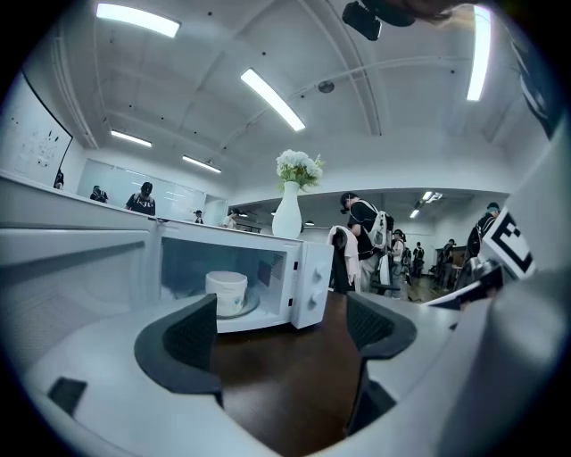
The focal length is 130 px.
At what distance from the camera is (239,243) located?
28.1cm

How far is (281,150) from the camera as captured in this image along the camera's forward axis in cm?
375.5

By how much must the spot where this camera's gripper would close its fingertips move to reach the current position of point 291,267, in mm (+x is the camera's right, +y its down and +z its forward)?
(9, 50, 238)

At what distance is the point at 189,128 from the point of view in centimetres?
292.7

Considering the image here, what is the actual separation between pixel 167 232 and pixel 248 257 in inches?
14.60

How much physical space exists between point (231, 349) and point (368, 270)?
145.0cm

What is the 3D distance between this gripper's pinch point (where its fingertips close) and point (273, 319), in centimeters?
28.4

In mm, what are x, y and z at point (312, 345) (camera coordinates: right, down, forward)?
(69, 289, 266)

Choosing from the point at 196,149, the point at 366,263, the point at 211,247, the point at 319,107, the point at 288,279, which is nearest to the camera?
the point at 288,279

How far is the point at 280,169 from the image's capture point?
1.556 feet

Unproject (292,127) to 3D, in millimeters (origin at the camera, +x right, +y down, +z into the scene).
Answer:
(125, -1685, 1930)

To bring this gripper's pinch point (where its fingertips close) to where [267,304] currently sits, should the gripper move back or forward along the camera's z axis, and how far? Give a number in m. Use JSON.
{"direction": "forward", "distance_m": 0.258}

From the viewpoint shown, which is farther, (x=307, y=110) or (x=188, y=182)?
(x=188, y=182)

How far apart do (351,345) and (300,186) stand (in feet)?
1.755

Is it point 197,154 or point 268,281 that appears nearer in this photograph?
point 268,281

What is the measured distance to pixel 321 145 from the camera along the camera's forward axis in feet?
9.876

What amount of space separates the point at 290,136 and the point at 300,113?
0.768 meters

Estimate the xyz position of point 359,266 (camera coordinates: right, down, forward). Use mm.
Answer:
(604, 309, 993)

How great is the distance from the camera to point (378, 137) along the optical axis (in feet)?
7.157

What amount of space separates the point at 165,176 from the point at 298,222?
17.044 ft

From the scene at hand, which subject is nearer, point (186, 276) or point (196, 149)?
point (186, 276)

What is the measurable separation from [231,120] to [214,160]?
6.785 ft

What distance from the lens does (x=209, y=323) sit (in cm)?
6.6

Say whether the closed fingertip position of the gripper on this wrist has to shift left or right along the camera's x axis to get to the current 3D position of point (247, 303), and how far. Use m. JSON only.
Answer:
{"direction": "left", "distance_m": 0.112}

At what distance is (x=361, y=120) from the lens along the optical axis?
2.136m

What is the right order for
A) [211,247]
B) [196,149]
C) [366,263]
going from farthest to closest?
[196,149] → [366,263] → [211,247]

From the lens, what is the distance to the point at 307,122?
8.478 ft
